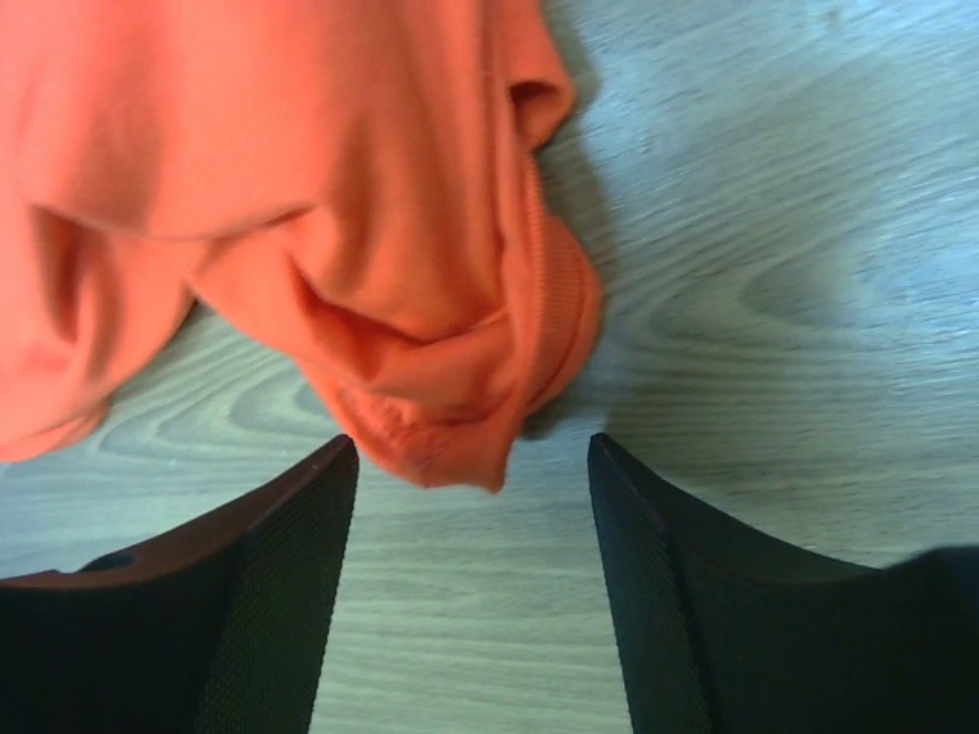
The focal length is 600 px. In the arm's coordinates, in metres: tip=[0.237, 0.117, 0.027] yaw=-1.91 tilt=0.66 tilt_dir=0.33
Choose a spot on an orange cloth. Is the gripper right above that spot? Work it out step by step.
Orange cloth: at (311, 167)
Where the gripper would land: (469, 449)
Gap right in the picture: about -0.009 m
Gap up in the picture: about 0.068 m
Picture right, in the arm's axes = (cos(yaw), sin(yaw)) = (cos(-1.91), sin(-1.91)) = (-0.333, -0.943)
Picture up, in the arm's axes = (-sin(yaw), cos(yaw)) = (0.943, -0.333)
Move = gap right * picture right + gap up * picture up = -0.009 * (-0.333, -0.943) + 0.068 * (0.943, -0.333) = (0.067, -0.014) m
New position = tip + move = (0.237, 0.117) + (0.067, -0.014) = (0.304, 0.103) m
Distance to move = sqrt(0.067^2 + (-0.014)^2) = 0.068 m
Lined up (within 0.02 m)? 0.068 >= 0.02, so no
